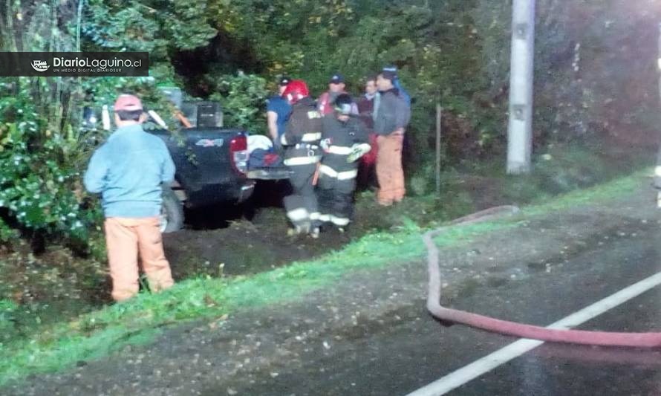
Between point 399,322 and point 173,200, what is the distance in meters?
4.07

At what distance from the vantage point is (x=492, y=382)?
222 inches

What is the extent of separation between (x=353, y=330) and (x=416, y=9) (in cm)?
1101

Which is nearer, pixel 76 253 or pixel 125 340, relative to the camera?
pixel 125 340

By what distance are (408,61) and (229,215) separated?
5.75m

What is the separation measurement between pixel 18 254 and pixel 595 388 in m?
5.60

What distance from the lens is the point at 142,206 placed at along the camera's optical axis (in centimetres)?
759

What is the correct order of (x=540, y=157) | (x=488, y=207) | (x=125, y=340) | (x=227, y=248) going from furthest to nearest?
1. (x=540, y=157)
2. (x=488, y=207)
3. (x=227, y=248)
4. (x=125, y=340)

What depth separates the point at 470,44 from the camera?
16.5 metres

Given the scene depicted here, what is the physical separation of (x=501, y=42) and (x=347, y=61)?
256cm

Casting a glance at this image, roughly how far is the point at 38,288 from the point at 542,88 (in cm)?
1019

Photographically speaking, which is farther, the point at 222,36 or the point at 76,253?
the point at 222,36

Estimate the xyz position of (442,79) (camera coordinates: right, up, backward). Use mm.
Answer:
(1858, 1963, -16094)

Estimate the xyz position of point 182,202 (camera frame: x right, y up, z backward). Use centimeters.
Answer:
(-160, -5, -1047)

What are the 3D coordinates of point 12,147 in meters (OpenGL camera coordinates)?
(-2.68, 0.43, -8.19)

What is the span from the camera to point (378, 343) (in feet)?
21.0

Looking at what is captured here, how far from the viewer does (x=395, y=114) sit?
12258mm

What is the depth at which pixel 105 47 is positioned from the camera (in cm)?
923

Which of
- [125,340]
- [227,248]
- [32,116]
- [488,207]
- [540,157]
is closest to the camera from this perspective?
[125,340]

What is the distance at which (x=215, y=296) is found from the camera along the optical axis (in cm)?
727

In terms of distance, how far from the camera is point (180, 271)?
9203mm

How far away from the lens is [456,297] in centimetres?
752
